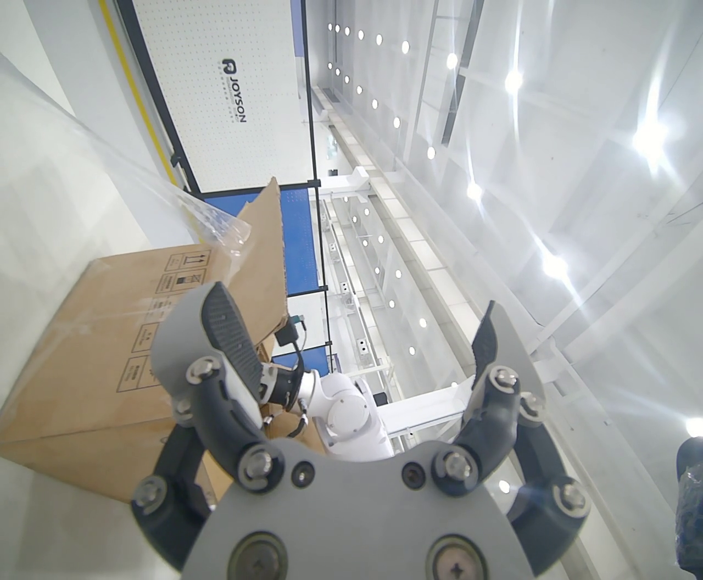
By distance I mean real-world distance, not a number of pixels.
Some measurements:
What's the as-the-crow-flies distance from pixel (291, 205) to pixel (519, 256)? 6.48 metres.
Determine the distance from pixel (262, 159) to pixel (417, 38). 9.38 metres.
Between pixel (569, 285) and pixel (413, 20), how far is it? 9.30 metres.
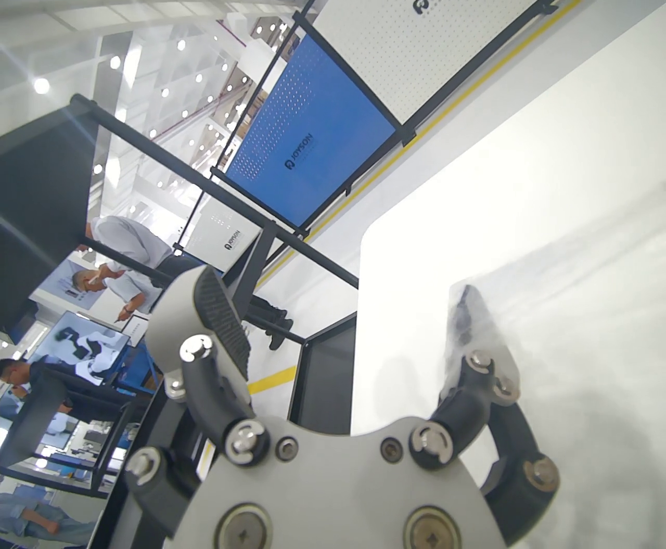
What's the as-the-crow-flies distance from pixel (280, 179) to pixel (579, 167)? 2.42 metres.
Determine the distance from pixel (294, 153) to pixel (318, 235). 0.78 metres.
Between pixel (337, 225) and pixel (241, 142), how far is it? 1.10 metres.
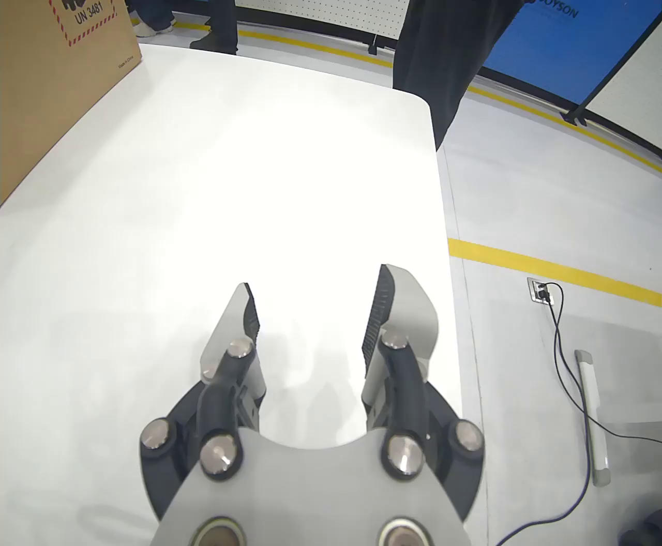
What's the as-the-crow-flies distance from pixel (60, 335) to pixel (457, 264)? 1.25 metres.
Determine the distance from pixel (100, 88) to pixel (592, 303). 1.91 metres.
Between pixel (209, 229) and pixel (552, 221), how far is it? 1.84 metres.
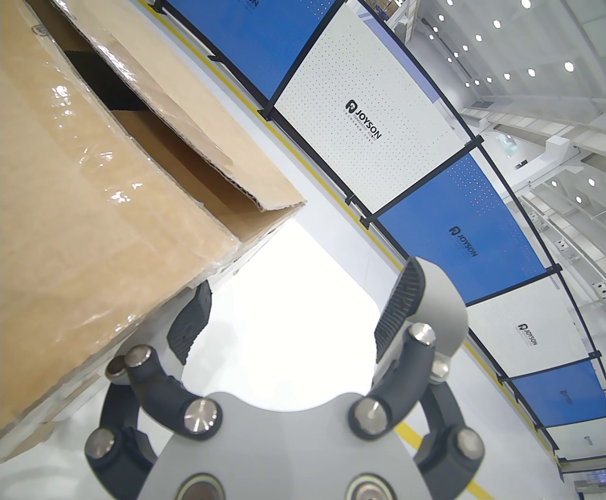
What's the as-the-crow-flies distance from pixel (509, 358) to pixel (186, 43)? 4.76 metres.
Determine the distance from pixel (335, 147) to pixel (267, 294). 2.14 metres.
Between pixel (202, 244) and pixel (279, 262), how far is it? 0.30 metres.
